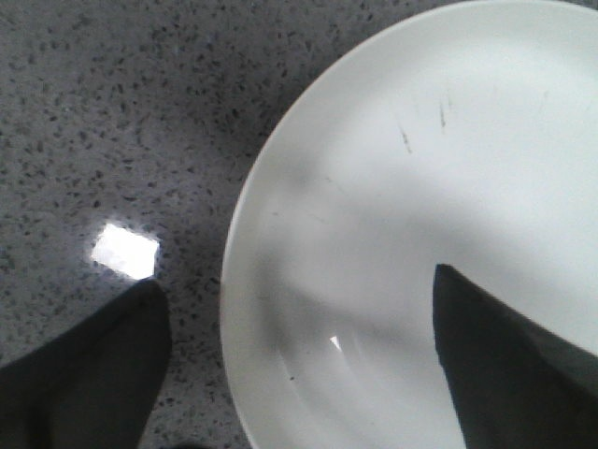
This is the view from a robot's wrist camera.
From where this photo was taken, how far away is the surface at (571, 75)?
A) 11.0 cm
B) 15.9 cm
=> B) 15.9 cm
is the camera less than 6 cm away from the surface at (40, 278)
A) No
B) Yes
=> A) No
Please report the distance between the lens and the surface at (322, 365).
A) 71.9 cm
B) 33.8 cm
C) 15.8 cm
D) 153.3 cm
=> C) 15.8 cm
